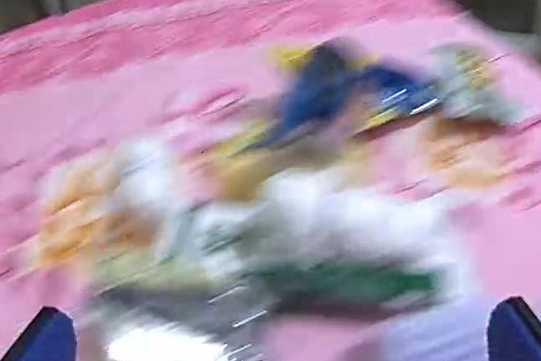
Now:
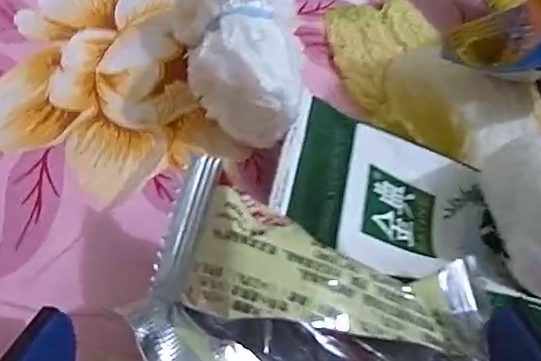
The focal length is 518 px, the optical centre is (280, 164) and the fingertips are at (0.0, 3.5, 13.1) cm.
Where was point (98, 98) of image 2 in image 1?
[84, 234]
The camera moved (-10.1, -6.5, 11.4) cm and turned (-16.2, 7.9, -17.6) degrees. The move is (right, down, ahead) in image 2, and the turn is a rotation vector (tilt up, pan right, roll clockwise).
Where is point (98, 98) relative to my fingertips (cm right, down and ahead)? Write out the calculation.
In image 1: (84, 234)
Lens distortion: too large to triangulate
Estimated depth ≈ 18.5 cm
Right of the camera ≈ -6.8 cm
Down from the camera ≈ -2.5 cm
From the fingertips = (right, down, depth) - fingertips = (-6.8, -2.5, 18.5) - (0.0, 3.5, 13.1) = (-6.8, -6.0, 5.4) cm
If I closed now, would that point be between the fingertips? no
